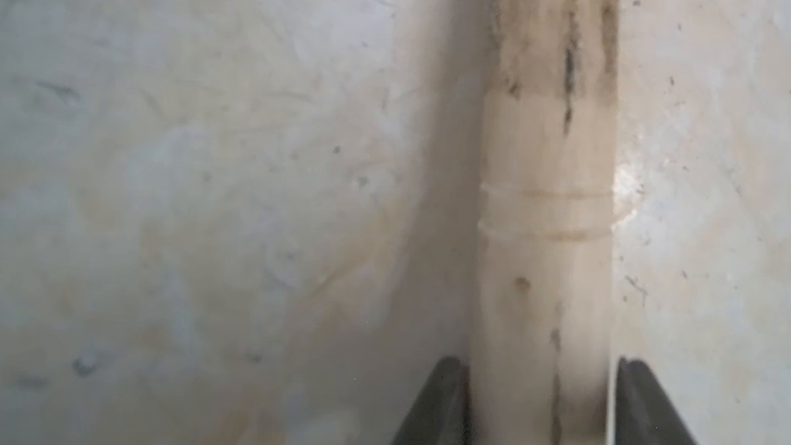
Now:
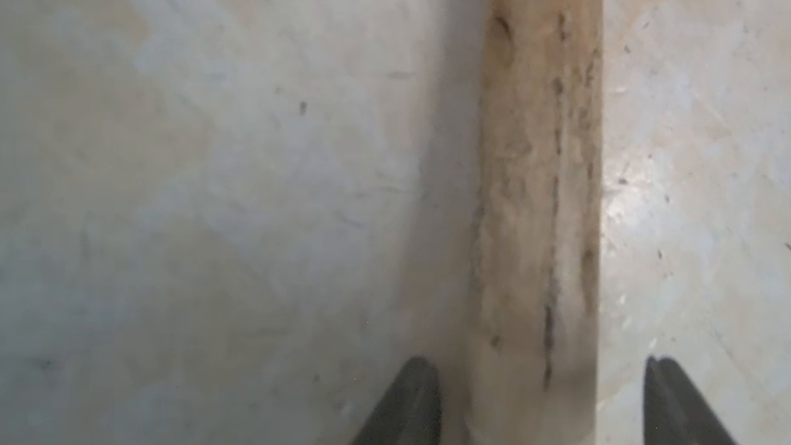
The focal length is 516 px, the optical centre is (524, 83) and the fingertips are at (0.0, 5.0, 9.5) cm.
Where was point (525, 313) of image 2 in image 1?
[545, 56]
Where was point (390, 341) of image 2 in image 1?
[411, 124]
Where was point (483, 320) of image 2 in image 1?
[501, 73]
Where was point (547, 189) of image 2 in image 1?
out of view
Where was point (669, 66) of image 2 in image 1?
out of view
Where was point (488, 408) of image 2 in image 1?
[504, 158]
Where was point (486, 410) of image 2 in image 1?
[503, 161]
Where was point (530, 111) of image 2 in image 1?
out of view
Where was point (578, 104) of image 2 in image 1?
out of view
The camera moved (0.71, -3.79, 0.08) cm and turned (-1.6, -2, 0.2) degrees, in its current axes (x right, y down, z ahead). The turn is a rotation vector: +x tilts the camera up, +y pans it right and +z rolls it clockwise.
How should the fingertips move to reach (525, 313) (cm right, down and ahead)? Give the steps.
In image 1: (545, 56)
Lens distortion: small
Without the rotation = (545, 56) rotated by (1.6, 2, -0.2) degrees = (563, 41)
Disparity in y = 41 - 313 = -272 px
Pixels from centre = 41 - 83 = -42 px
Depth = (focal length · move down - pixels from centre · move ahead) / disparity = (516 · (-3.79) - (-42) · 0.08) / (-272) = (-1955.64 - (-3.36)) / (-272) = -1952.28 / (-272) = 7.2 cm
Right of the camera ≈ 0.0 cm
Down from the camera ≈ 3.0 cm
From the fingertips = (right, down, depth) - fingertips = (0.0, 3.0, 7.2) - (0.0, 5.0, 9.5) = (0.0, -2.0, -2.3) cm
If I closed now, would that point be between the fingertips? no
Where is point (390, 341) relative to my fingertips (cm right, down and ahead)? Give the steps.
In image 1: (411, 124)
Lens distortion: small
Without the rotation = (411, 124) rotated by (1.6, 2, -0.2) degrees = (430, 110)
Disparity in y = 110 - 341 = -231 px
Pixels from centre = 110 - 83 = 27 px
Depth = (focal length · move down - pixels from centre · move ahead) / disparity = (516 · (-3.79) - 27 · 0.08) / (-231) = (-1955.64 - 2.16) / (-231) = -1957.8 / (-231) = 8.5 cm
Right of the camera ≈ -2.2 cm
Down from the camera ≈ 4.0 cm
From the fingertips = (right, down, depth) - fingertips = (-2.2, 4.0, 8.5) - (0.0, 5.0, 9.5) = (-2.2, -1.0, -1.0) cm
If I closed now, would that point be between the fingertips? maybe
